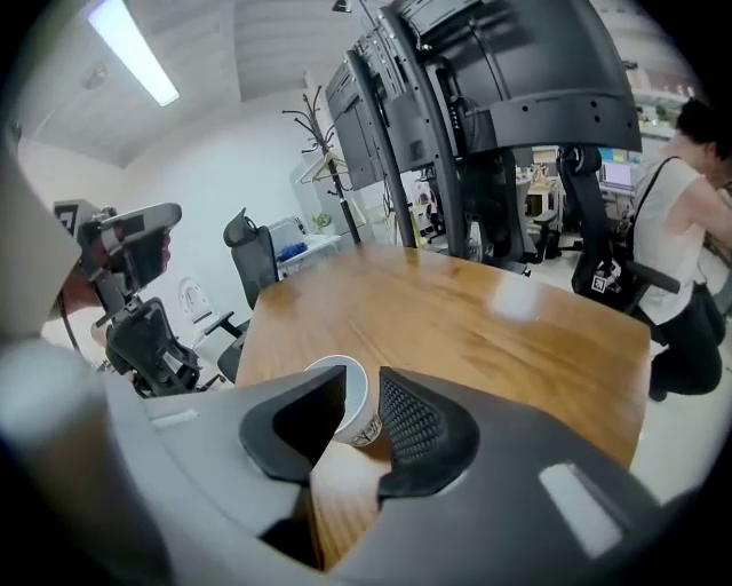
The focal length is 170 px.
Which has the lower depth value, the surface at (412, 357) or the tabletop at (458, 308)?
The surface at (412, 357)
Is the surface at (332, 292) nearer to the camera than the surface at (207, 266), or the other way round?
The surface at (332, 292)
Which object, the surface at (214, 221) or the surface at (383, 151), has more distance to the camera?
The surface at (214, 221)
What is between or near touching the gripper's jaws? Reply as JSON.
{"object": "white cup"}
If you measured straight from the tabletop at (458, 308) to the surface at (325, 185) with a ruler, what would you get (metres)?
1.579 meters
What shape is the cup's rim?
Round
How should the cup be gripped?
Gently, by its rim or sides
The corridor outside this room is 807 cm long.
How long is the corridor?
807 cm
